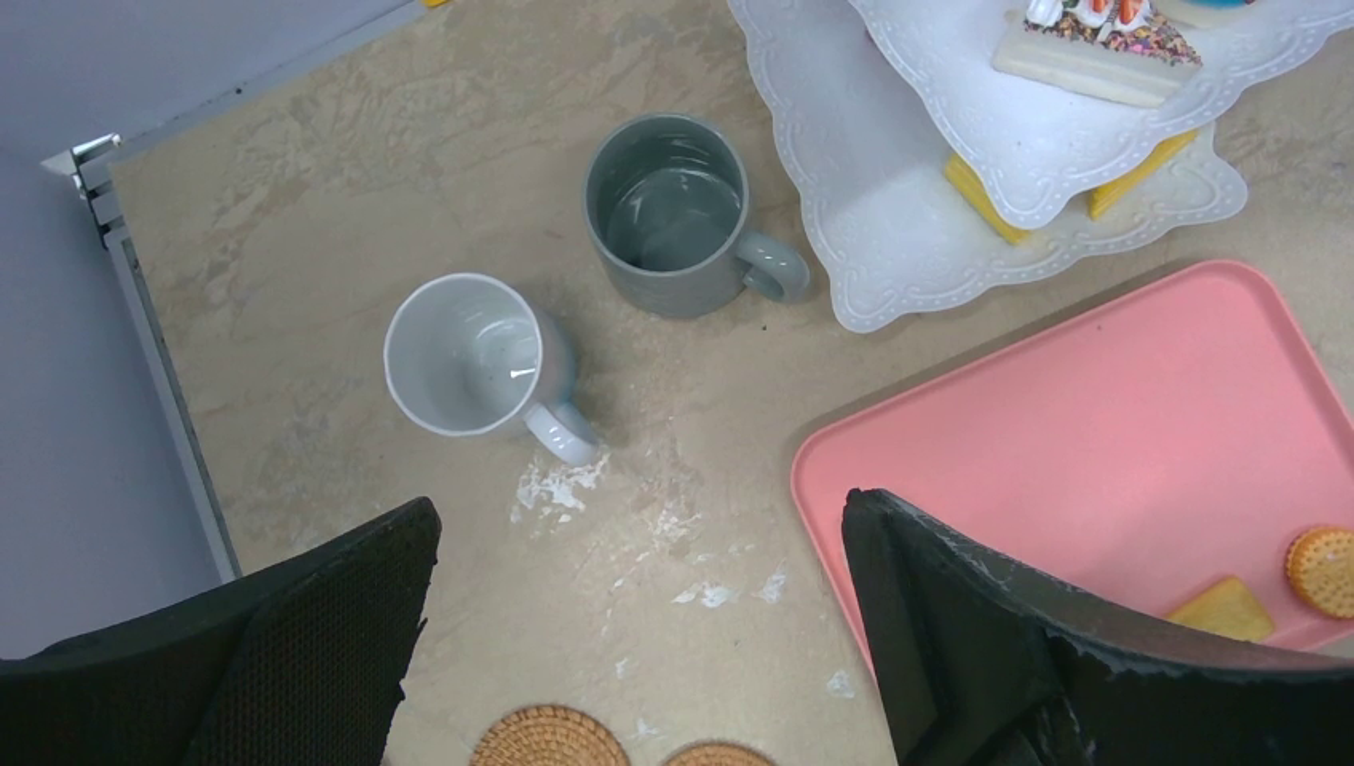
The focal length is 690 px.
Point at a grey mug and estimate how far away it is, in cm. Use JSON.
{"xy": [693, 283], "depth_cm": 37.3}
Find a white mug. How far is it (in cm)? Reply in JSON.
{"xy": [481, 371], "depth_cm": 44.2}
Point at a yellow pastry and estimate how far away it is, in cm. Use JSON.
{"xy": [1225, 613], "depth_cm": 38.4}
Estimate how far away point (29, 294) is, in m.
0.449
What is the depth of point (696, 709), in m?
0.417
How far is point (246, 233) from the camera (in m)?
0.474
